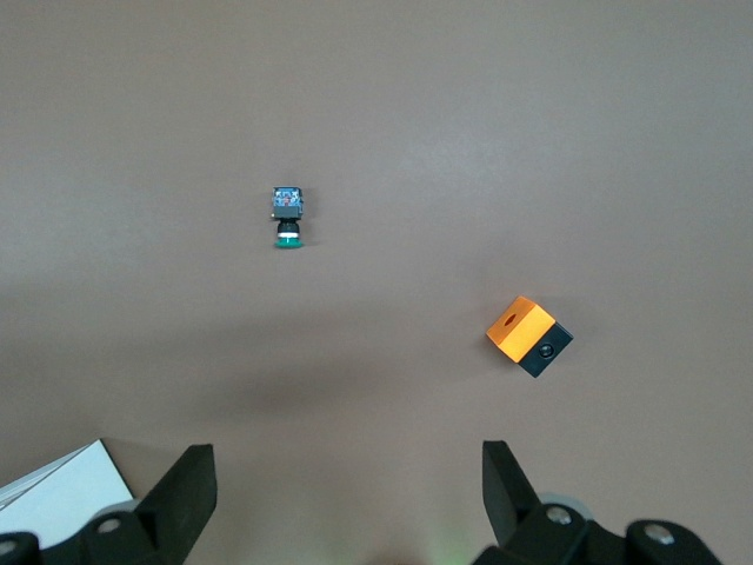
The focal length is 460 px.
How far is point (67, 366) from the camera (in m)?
0.657
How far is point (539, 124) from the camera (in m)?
0.598
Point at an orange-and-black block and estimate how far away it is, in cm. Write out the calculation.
Position in the image: (530, 336)
Edges: (504, 313), (554, 358)
Apparent size = sqrt((554 - 504)^2 + (358 - 313)^2) = 67 px
True size: about 8.6 cm
Depth = focal length * true size / apparent size = 460 * 8.6 / 67 = 59.0 cm
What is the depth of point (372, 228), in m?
0.622
